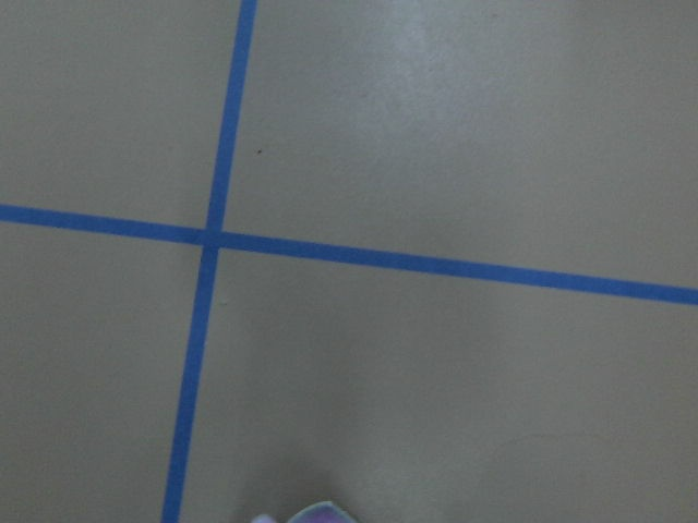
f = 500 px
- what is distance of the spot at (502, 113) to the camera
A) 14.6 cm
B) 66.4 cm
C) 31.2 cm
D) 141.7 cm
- C
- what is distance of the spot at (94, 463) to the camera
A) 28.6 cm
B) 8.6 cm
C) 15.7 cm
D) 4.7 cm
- A
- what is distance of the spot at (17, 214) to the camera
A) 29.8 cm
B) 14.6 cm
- A
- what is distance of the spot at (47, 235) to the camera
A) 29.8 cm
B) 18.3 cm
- A
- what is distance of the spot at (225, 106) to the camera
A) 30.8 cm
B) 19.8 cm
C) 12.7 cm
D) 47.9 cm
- A
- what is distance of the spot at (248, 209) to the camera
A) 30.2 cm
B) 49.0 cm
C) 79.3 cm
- A
